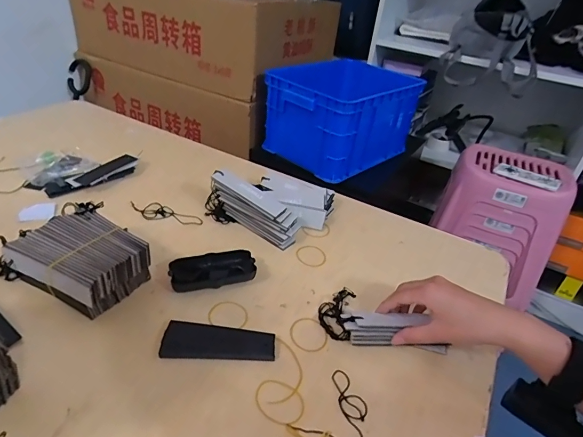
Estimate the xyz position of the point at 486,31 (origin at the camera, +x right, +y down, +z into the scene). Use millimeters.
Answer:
(619, -594, 1212)

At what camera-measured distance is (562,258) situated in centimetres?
131.0

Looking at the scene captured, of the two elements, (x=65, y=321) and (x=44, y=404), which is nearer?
(x=44, y=404)

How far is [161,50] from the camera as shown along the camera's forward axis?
120.7 cm

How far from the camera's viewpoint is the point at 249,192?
1.930 feet

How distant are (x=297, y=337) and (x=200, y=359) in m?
0.12

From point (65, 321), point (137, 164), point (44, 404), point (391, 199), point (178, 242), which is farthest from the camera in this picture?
point (391, 199)

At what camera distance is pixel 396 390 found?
0.41m

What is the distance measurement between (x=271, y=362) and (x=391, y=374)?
0.13 m

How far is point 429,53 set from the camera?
131.4 cm

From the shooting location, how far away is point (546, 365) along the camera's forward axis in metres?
0.37

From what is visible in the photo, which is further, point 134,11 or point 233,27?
point 134,11

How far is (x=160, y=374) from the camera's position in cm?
39.8

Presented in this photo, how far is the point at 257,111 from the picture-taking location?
3.610 ft

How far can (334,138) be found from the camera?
37.28 inches

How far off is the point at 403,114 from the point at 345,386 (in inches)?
35.58

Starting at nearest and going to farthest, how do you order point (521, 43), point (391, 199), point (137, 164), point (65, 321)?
point (65, 321) → point (137, 164) → point (521, 43) → point (391, 199)

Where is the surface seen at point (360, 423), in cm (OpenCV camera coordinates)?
(6.9, 20.4, 38.0)

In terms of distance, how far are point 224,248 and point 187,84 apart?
0.81 metres

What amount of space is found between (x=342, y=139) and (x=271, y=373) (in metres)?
0.66

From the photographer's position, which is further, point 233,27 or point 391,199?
point 391,199

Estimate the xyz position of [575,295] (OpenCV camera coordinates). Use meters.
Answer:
(1.006, 0.274, 1.356)

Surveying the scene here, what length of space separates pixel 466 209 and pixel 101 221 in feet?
3.09
